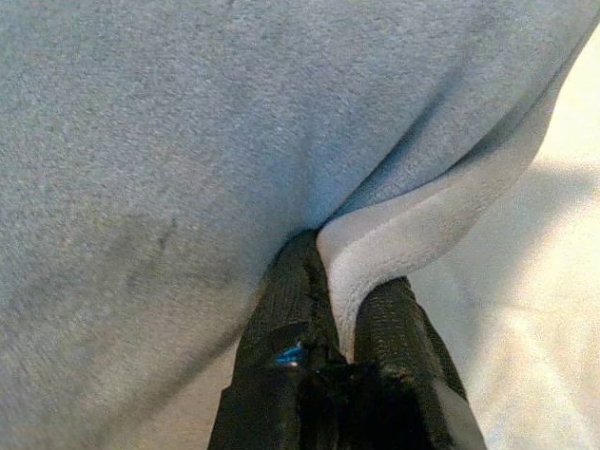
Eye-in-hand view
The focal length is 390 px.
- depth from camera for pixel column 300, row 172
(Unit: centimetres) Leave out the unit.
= 8
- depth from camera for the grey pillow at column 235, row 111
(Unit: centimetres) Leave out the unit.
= 7
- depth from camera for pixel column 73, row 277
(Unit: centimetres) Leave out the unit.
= 7
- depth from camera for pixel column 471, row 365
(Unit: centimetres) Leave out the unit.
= 24
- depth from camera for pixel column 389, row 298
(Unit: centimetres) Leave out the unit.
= 7
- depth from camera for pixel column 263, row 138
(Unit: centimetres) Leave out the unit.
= 7
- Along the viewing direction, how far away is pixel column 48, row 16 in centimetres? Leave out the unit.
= 6
